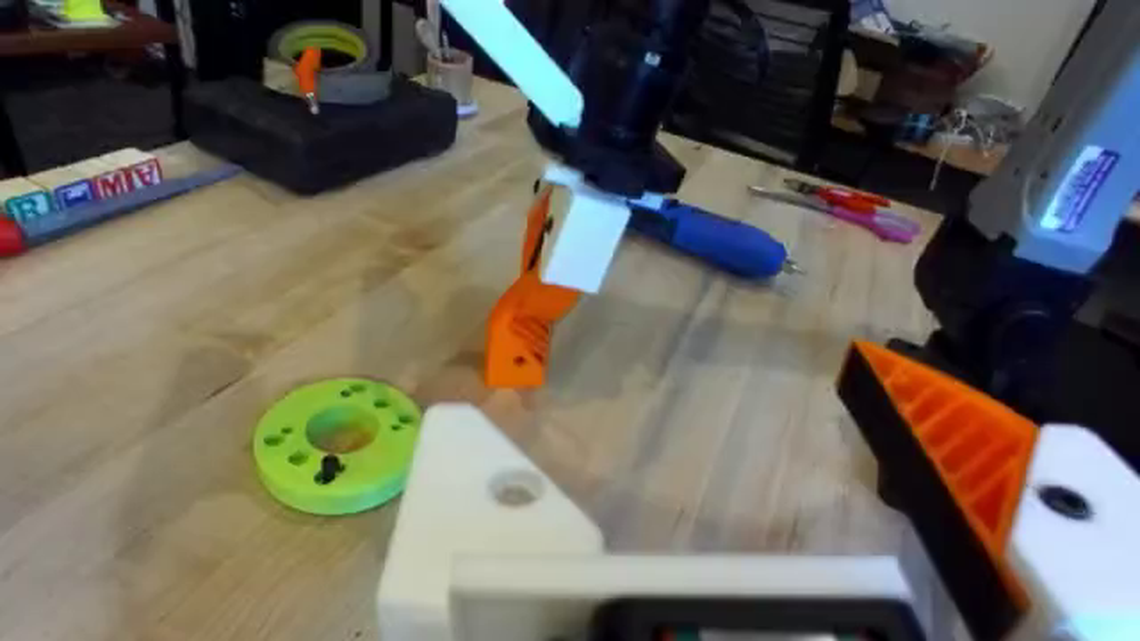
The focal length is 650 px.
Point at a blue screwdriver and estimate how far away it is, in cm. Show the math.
Position in the image: (709, 237)
Edge pixels: (709, 262), (723, 218)
Size in the image = sqrt((723 - 709)**2 + (262 - 218)**2) = 46 px
True size ~ 4.3 cm
Distance = focal length * true size / size in the image = 650 * 4.3 / 46 = 60.8 cm
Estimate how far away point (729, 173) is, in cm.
85.4
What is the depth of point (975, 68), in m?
1.738
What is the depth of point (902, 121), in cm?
170.5
